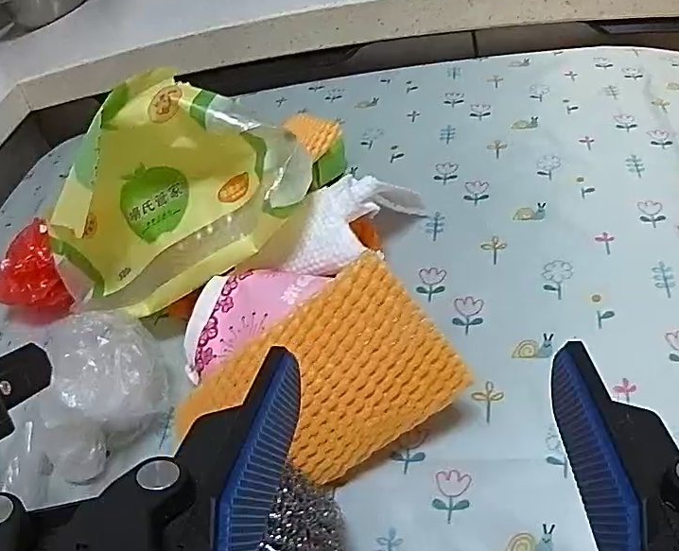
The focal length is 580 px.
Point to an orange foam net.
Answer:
[347, 385]

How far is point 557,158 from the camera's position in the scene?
1.186ft

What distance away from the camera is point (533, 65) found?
1.489 feet

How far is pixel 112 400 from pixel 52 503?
0.262 ft

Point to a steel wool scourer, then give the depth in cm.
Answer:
[295,545], 19.2 cm

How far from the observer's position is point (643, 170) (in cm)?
33.2

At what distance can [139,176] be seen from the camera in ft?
1.00

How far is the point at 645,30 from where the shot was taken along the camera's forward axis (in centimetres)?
43.5

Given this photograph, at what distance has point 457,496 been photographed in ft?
0.76

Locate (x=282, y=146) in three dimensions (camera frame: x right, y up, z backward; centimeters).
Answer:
(-2.9, 6.3, -28.8)

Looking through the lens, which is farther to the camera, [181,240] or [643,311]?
[181,240]

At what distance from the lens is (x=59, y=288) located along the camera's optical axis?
1.203ft

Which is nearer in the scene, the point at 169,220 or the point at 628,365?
the point at 628,365

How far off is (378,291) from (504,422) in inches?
3.45

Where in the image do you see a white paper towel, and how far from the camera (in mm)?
(339, 219), 298 mm

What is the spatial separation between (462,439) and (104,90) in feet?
1.69

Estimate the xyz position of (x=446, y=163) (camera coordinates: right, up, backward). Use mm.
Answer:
(72, 76, -388)

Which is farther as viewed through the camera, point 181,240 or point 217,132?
point 181,240

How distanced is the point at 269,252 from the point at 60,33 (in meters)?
0.59

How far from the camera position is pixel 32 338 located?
14.83 inches

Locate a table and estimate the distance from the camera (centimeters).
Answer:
(612, 186), 33.0 centimeters
